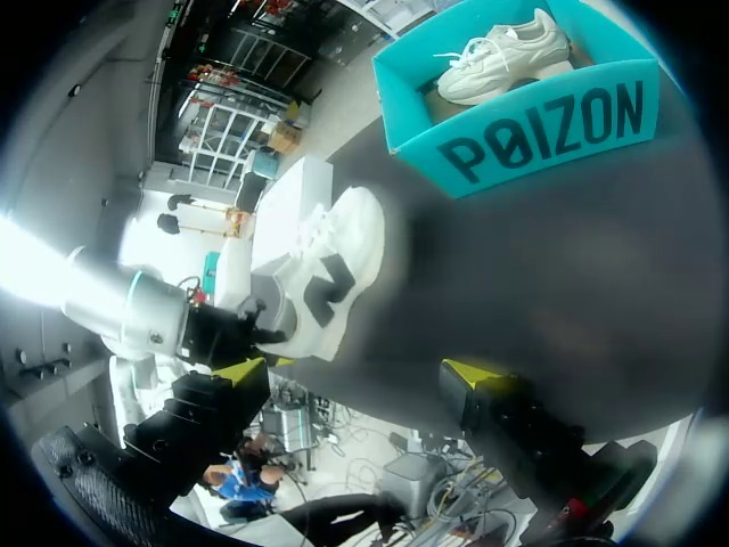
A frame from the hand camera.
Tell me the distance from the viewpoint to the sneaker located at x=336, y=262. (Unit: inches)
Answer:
13.1 in
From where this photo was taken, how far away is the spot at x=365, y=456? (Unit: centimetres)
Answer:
139.5 cm
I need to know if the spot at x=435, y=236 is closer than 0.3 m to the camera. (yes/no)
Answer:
no
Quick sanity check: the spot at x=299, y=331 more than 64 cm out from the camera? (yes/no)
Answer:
no
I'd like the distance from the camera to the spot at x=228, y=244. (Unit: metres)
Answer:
1.128 m
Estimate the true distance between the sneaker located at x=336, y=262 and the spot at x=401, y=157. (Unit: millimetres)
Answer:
165 mm
